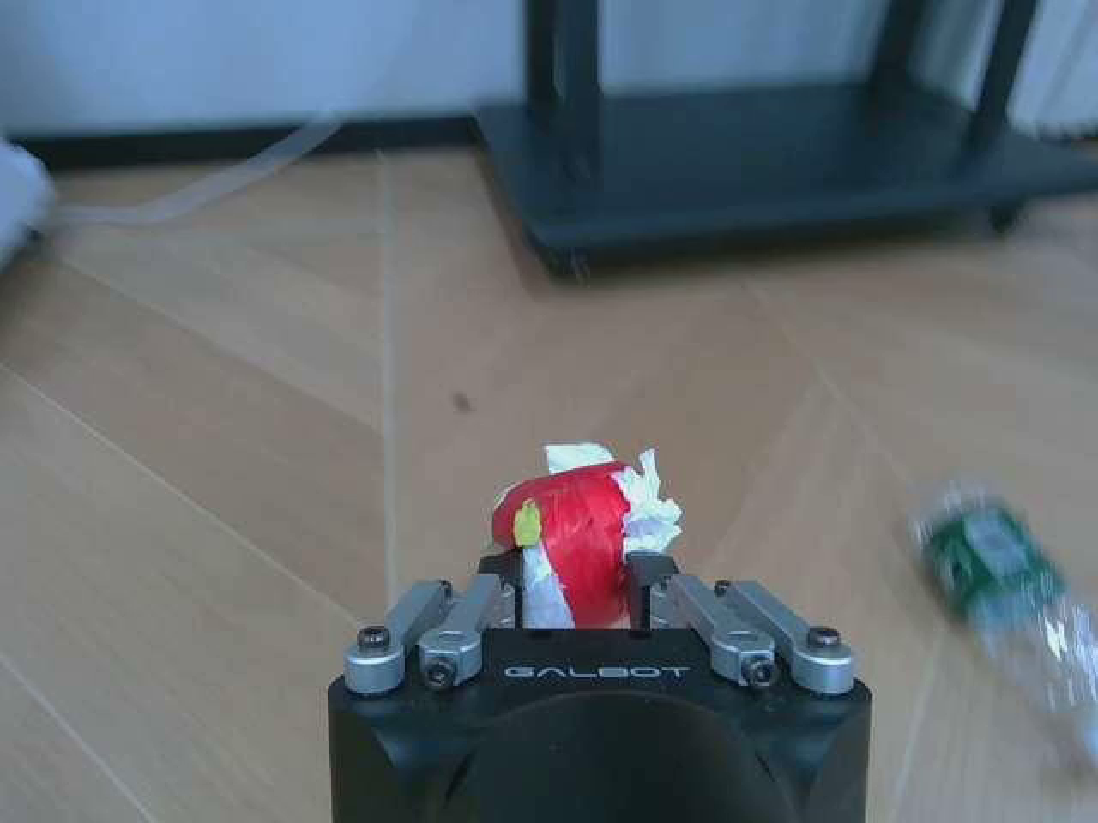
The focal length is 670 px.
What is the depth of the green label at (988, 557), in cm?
39.5
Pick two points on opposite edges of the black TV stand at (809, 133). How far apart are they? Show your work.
Actual size ≈ 68.3 cm
Edges: (482, 133), (1021, 133)
Size in the image = 1021 − 482 = 539 px
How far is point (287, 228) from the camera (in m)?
0.832
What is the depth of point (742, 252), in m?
0.785
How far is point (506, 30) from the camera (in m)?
0.931
